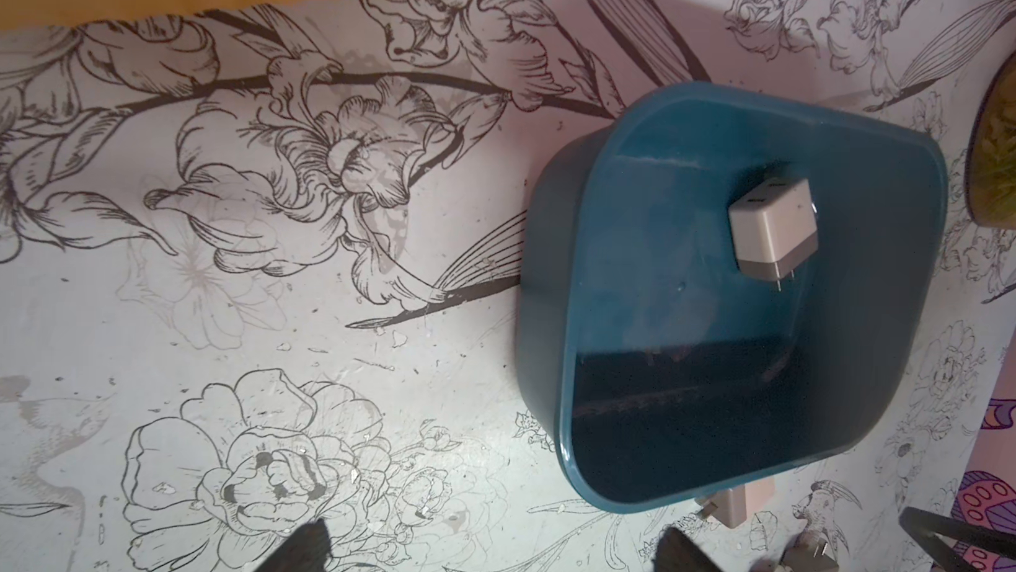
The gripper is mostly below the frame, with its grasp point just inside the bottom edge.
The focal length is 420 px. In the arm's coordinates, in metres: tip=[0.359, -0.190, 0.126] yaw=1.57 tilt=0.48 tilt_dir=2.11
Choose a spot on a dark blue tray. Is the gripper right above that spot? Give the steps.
Dark blue tray: pixel (696, 379)
Spot straight below the gripper: (394, 376)
Offset right in the picture: about 0.191 m
Offset up in the picture: about -0.029 m
Picture right, in the arm's axes = (cos(yaw), sin(yaw)) = (cos(1.57), sin(1.57)) = (0.001, 1.000)
Picture up, in the arm's axes = (-sin(yaw), cos(yaw)) = (-1.000, 0.001)
Move = offset right * picture right + offset up * picture up = 0.191 * (0.001, 1.000) + (-0.029) * (-1.000, 0.001) = (0.029, 0.191) m
Target = tip + move = (0.359, -0.190) + (0.029, 0.191) = (0.388, 0.001) m
Distance to move = sqrt(0.029^2 + 0.191^2) = 0.193 m
Lined up (within 0.02 m)? 0.193 >= 0.02, so no
